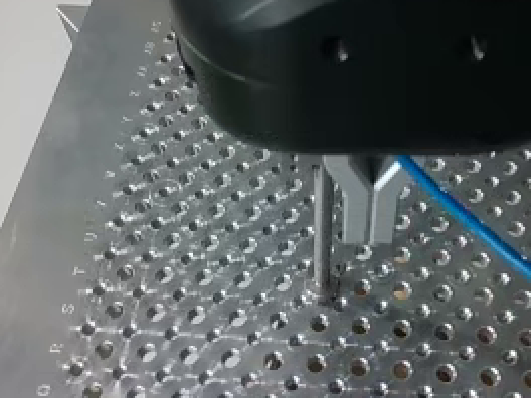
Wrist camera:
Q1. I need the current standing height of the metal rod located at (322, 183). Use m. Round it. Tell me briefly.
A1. It's 0.10 meters tall.

